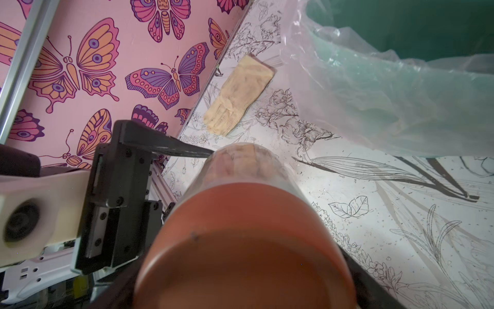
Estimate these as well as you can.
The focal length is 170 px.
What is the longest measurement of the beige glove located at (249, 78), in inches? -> approx. 9.6in
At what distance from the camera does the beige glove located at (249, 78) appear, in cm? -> approx. 51.0cm
